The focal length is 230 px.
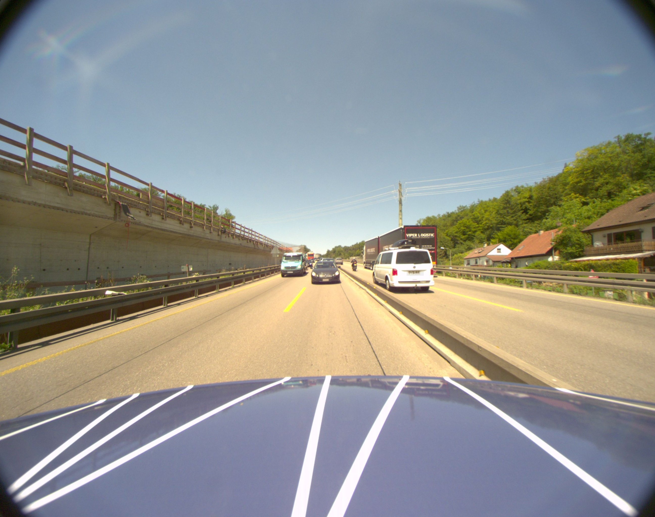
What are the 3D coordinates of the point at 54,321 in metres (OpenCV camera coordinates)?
(-5.66, 1.25, 4.76)

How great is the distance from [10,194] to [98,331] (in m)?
4.96

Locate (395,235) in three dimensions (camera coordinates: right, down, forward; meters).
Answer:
(5.64, -2.14, 19.53)

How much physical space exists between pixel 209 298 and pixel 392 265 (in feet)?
28.3

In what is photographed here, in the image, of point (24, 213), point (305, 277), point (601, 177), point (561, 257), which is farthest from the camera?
point (601, 177)

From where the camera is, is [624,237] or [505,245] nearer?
[624,237]

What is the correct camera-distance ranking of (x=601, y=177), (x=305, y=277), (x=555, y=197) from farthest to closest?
(x=555, y=197) → (x=601, y=177) → (x=305, y=277)

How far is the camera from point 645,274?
18.4 metres

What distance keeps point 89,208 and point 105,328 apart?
5.54 metres

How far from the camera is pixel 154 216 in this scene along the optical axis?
39.7 feet

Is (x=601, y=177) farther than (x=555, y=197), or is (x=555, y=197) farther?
(x=555, y=197)

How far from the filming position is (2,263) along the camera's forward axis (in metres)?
7.17

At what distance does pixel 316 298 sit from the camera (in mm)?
9951

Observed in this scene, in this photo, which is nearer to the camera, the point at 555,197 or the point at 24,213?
the point at 24,213

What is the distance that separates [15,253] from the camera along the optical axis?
747 centimetres

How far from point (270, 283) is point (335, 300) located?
29.5 ft

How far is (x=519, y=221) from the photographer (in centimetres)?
6631

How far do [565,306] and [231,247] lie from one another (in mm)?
23439

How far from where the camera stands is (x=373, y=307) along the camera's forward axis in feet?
26.0

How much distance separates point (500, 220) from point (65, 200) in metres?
86.6

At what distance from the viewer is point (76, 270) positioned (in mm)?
9297

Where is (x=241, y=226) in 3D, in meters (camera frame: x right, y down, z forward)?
(-9.16, -3.66, 24.21)

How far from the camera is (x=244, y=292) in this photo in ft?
41.3
